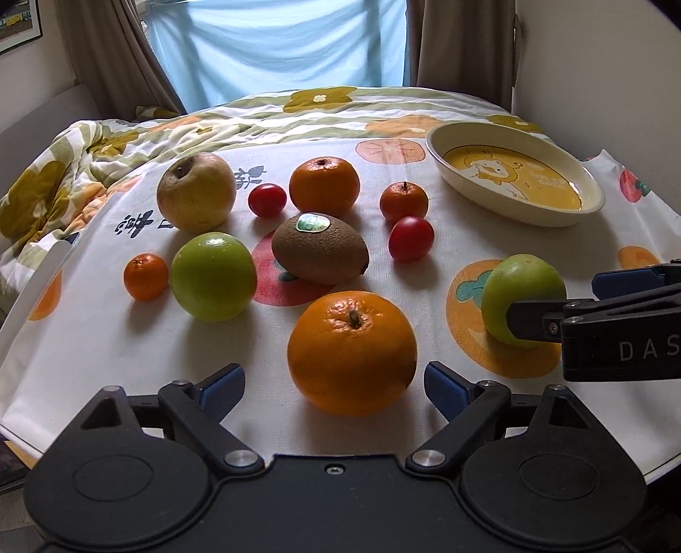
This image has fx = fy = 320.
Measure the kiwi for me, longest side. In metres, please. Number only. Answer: 0.064
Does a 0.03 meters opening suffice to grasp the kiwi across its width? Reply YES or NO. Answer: NO
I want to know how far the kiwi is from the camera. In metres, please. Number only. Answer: 0.191
